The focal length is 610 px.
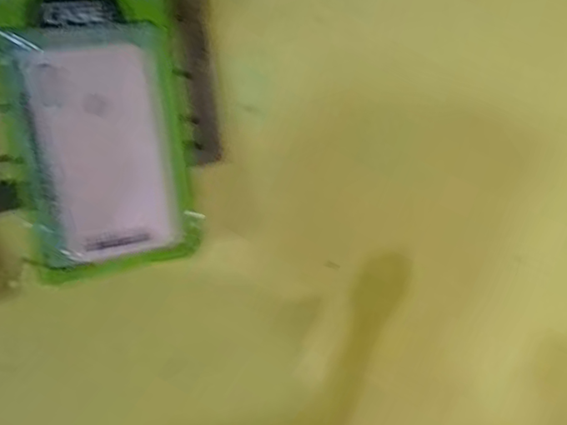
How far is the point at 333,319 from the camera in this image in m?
0.814

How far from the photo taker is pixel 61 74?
1.411 ft

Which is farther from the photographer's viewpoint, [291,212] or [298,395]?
[298,395]

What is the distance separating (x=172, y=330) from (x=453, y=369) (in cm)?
48.4

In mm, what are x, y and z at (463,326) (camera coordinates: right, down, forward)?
(284, 180, 941)

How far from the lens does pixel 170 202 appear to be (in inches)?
18.79

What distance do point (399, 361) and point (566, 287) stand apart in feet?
1.076

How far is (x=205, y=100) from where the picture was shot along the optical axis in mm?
604

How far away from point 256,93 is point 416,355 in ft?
1.675

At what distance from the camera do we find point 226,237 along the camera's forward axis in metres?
0.695

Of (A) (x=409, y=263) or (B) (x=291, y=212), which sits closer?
(B) (x=291, y=212)

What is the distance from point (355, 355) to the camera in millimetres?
864

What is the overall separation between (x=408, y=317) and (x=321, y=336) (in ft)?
0.472

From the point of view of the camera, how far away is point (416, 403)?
974 millimetres

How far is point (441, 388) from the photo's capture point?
98.7 cm

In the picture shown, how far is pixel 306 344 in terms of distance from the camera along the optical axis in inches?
32.20

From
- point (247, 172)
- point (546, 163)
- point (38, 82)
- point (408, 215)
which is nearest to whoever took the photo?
point (38, 82)

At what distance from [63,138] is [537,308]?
816 millimetres

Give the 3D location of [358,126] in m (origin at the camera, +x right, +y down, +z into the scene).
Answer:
(0.088, -0.101, 0.710)

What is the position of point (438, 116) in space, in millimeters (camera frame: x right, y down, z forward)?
(196, -122, 753)

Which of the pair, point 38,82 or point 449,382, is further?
point 449,382

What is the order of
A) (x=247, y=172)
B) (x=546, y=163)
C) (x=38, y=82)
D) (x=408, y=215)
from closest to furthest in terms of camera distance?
(x=38, y=82)
(x=247, y=172)
(x=408, y=215)
(x=546, y=163)

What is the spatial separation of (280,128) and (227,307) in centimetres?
23.1
